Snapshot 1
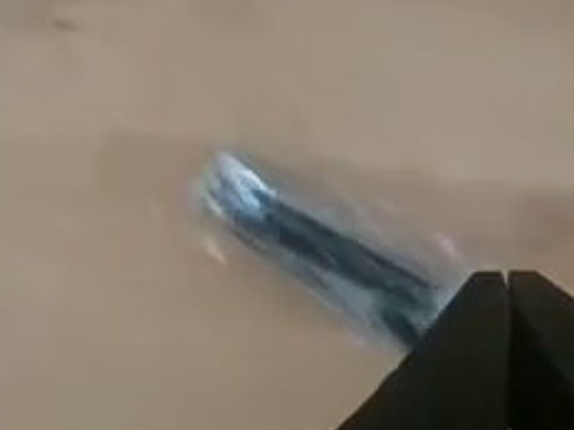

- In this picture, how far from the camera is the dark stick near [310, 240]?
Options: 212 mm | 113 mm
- 212 mm
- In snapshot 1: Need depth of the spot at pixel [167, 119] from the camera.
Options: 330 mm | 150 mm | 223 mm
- 223 mm
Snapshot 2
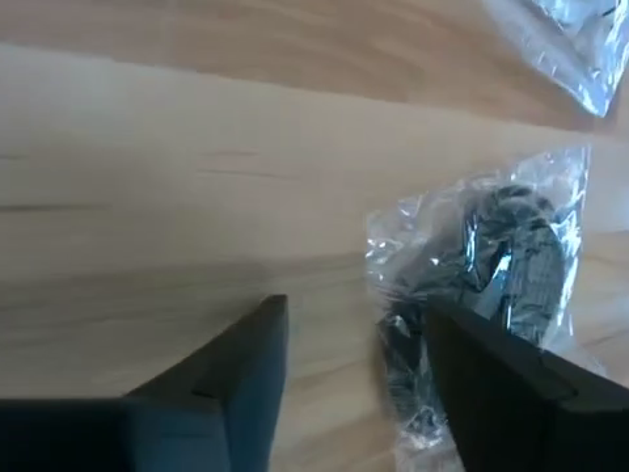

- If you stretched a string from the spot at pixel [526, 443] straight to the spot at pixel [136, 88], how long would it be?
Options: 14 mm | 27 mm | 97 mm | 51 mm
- 97 mm
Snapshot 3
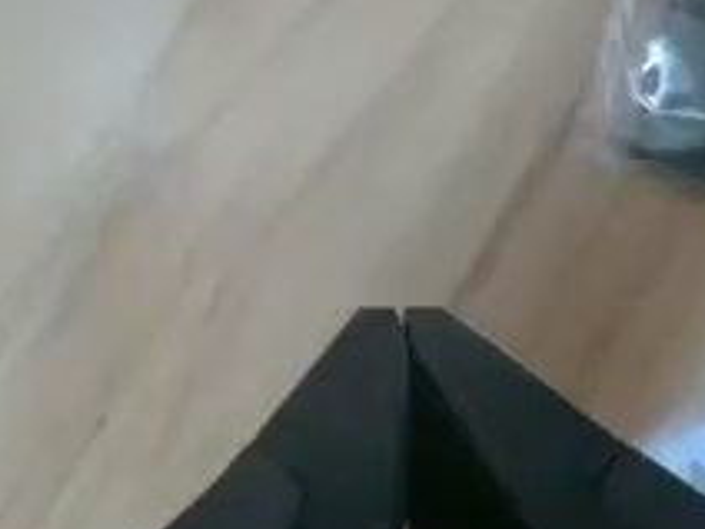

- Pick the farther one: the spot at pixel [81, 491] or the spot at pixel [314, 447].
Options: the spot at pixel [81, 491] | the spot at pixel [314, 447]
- the spot at pixel [81, 491]
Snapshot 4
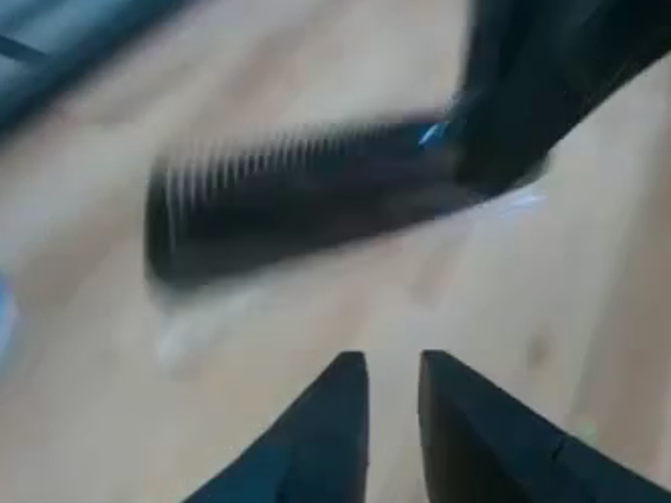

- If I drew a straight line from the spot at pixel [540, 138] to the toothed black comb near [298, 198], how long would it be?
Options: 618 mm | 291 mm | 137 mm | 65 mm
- 65 mm
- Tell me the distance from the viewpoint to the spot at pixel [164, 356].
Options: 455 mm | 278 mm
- 278 mm
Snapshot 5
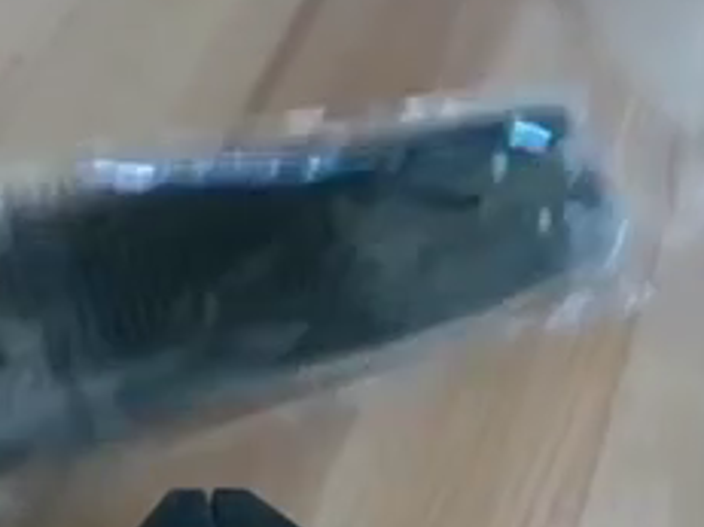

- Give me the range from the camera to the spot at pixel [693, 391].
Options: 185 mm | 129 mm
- 185 mm
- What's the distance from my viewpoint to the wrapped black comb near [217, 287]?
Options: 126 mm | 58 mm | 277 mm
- 126 mm
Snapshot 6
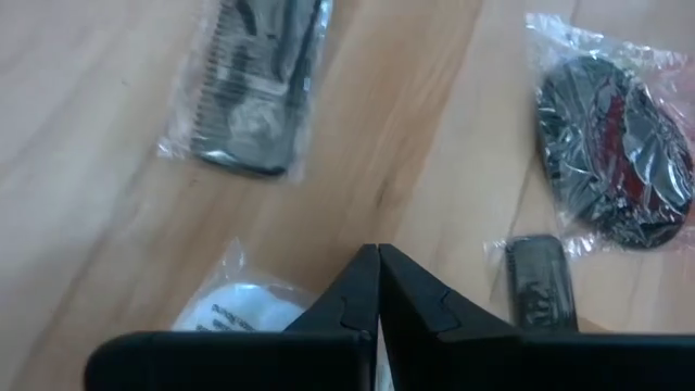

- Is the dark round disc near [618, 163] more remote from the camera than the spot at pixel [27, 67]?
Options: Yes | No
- Yes
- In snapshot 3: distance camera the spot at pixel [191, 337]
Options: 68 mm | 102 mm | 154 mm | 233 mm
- 154 mm
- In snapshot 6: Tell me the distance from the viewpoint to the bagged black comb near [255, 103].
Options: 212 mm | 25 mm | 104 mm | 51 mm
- 104 mm
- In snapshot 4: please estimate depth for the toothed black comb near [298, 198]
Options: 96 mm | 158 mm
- 158 mm
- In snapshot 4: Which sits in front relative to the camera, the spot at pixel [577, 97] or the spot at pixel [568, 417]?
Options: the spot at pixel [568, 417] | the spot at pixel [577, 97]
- the spot at pixel [577, 97]
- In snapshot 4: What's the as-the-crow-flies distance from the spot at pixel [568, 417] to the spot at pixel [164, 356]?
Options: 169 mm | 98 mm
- 169 mm
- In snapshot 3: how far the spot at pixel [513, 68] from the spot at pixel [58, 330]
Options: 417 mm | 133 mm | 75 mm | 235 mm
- 75 mm
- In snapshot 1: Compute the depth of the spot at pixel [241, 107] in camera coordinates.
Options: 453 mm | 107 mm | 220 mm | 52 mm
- 220 mm
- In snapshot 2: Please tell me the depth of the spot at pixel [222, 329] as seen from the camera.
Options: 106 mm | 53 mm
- 106 mm
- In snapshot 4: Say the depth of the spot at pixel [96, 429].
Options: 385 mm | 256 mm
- 256 mm
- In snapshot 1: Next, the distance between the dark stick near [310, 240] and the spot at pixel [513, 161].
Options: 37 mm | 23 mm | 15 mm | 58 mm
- 58 mm
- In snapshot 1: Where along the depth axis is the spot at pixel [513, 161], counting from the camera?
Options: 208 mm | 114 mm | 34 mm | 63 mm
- 208 mm
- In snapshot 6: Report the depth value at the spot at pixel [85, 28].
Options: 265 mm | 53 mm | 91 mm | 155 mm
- 91 mm
